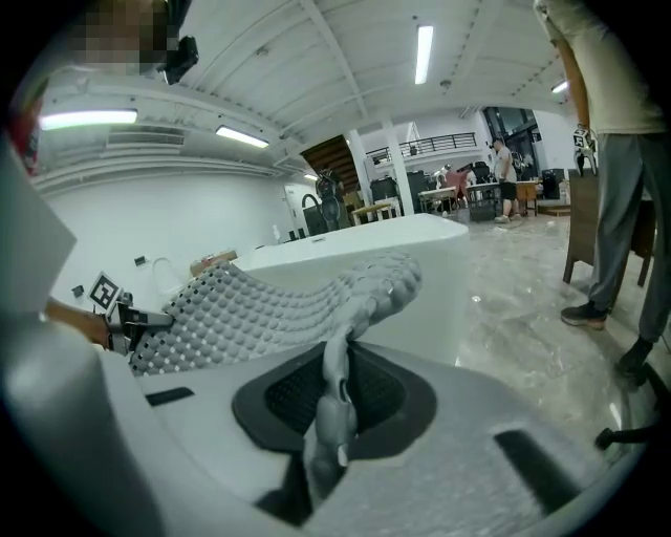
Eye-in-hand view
Distance from camera: which is greater, the spot at pixel (212,286) or the spot at pixel (208,213)?
Answer:
spot at pixel (208,213)
How far is the spot at pixel (224,215) from me, looking through this camera in m? Leave out the unit.
Answer:
3.06
What's the z-distance of the spot at pixel (256,242) from the camera in m? Leave out the unit.
Answer:
3.83
Is the spot at pixel (222,208) out past 5.2 meters from the camera?
Answer:
Nope.
How far off is the spot at pixel (277,122) from whoever took this picture in m? Leave out the unit.
Answer:
2.38
distance from camera to the spot at pixel (279,185) in m? Leave out the unit.
Answer:
4.76
Find the distance between the spot at pixel (224,215) and the spot at pixel (256,242). Measure in m. Leave out the unit.
Answer:
1.04
Could you work out the distance between the spot at pixel (208,213) and the spot at pixel (212,286) in m? Leave out the unit.
Answer:
3.58
